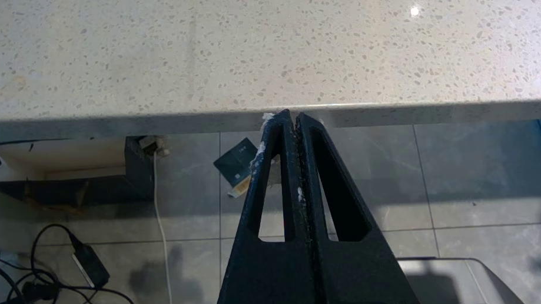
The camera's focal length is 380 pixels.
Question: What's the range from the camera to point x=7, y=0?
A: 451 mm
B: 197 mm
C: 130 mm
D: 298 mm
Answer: D

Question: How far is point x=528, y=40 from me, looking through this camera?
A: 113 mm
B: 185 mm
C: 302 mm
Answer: C

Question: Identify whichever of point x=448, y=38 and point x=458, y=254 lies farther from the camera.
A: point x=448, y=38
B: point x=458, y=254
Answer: B

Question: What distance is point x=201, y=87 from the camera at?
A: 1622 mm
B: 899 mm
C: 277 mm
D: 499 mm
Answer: C

